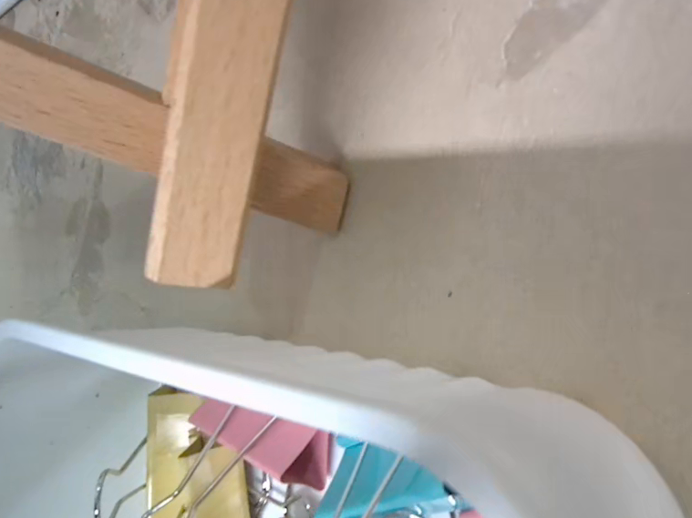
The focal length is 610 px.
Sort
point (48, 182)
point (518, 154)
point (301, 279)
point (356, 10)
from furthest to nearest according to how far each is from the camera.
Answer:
point (48, 182) → point (301, 279) → point (356, 10) → point (518, 154)

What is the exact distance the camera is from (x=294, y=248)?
0.22 metres

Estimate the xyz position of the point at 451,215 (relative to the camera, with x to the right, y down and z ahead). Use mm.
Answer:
(31, -11, 171)

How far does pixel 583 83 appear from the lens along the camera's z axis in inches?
5.50

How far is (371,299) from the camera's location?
0.20 meters

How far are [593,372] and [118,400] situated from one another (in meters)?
0.18

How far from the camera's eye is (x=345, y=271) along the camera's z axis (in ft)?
0.67

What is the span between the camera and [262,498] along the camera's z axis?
21.0cm

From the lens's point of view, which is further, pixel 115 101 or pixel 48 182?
pixel 48 182

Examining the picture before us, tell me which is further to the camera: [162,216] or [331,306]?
[331,306]

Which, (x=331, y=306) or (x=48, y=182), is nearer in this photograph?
(x=331, y=306)

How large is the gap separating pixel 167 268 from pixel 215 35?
53mm

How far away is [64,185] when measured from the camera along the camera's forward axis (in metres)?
0.36

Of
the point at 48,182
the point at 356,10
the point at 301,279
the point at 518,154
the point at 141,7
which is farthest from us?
the point at 48,182

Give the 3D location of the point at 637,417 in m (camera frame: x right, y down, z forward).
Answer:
(0.068, 0.035, 0.131)

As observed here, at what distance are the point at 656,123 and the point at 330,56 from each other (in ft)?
0.36

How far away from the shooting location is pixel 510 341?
0.517ft

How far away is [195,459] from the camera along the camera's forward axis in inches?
9.06

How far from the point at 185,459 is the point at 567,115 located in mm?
170

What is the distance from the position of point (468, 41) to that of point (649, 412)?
0.10 m

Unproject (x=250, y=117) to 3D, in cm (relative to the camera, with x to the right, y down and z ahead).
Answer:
(-2.0, -3.1, 15.6)

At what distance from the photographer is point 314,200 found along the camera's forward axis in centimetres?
19.7
